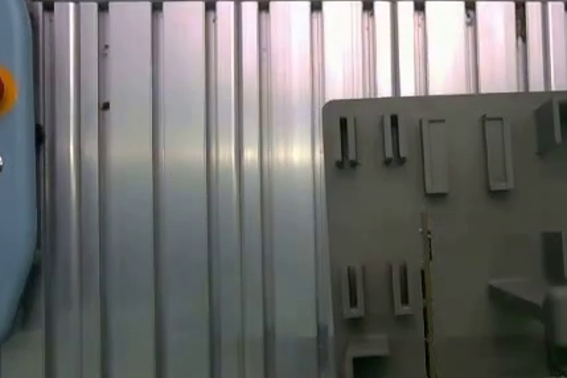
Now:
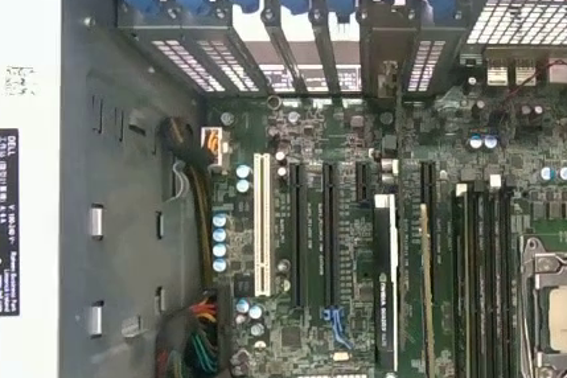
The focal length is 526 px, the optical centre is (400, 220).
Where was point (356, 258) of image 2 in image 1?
out of view
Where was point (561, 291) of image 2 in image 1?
out of view
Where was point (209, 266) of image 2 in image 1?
out of view
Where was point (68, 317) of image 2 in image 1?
out of view
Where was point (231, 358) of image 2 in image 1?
out of view
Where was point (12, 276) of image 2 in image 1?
out of view
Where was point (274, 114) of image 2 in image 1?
out of view
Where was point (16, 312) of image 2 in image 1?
out of view
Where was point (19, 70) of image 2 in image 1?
out of view
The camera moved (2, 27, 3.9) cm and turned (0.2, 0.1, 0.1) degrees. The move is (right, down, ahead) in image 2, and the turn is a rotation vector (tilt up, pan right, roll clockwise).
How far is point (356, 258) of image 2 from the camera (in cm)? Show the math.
Match in image 1: out of view, so can't triangulate
Depth: about 32.9 cm
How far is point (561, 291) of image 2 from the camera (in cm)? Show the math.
Match in image 1: out of view, so can't triangulate
Depth: about 32.9 cm
